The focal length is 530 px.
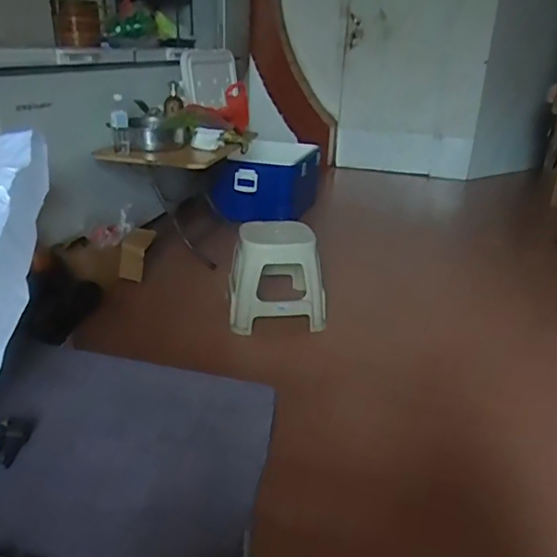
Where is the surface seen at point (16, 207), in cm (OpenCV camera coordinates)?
(-26.6, -7.1, 53.2)

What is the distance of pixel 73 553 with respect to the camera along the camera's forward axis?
0.370 metres

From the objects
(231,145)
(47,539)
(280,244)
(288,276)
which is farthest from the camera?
(231,145)

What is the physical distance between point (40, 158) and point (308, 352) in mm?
1264

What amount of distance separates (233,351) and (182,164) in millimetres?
732

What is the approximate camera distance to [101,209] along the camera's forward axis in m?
2.029

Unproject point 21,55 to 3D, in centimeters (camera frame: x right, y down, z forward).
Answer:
(-75.8, -65.7, 154.9)

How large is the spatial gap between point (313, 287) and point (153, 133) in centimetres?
86.9

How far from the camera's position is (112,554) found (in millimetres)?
371

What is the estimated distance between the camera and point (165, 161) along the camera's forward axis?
6.235ft

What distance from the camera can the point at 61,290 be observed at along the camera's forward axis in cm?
137.2

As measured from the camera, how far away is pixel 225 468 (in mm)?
445

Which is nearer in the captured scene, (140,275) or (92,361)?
(92,361)

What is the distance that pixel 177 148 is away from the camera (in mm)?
2047

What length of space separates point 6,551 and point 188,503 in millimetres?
129

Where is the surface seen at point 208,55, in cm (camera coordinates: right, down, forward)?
(-35.2, -112.6, 265.6)

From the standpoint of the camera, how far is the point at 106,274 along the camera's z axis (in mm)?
1869

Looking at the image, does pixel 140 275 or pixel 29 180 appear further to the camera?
pixel 140 275

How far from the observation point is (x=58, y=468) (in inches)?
17.51

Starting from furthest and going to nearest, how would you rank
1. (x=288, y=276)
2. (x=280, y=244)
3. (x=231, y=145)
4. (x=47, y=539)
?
(x=231, y=145), (x=288, y=276), (x=280, y=244), (x=47, y=539)

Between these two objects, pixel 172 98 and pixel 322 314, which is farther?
pixel 172 98

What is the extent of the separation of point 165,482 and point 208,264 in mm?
1739

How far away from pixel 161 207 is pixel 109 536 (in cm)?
184.5
